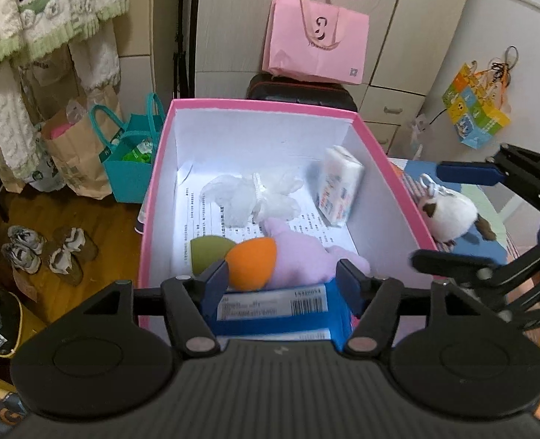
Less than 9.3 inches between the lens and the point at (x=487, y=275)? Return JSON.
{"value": true}
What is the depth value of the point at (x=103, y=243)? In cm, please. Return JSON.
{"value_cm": 95.7}
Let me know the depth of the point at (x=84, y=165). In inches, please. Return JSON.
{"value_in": 29.5}
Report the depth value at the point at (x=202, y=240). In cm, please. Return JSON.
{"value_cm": 23.4}
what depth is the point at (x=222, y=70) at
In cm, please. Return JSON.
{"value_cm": 84.8}
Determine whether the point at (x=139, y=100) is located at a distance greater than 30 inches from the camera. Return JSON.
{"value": true}
